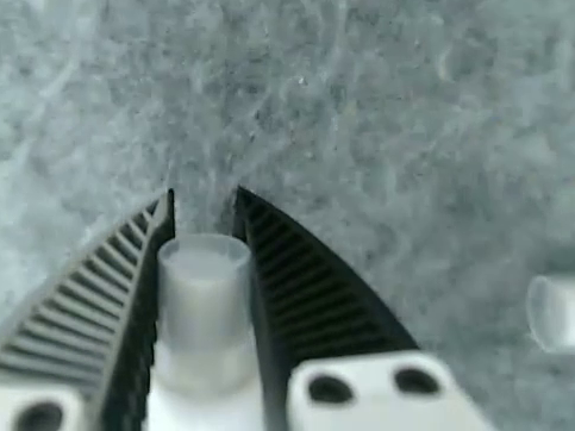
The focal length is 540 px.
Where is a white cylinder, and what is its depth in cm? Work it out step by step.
Position in the image: (570, 314)
Opposite edges: (571, 276), (571, 354)
Size in the image = 354 - 276 = 78 px
True size ≈ 1.8 cm
Distance from the camera = focal length · true size / size in the image = 540 · 1.8 / 78 = 12.5 cm
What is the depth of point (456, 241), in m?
0.129
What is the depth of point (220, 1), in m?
0.119
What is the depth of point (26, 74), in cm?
12.4
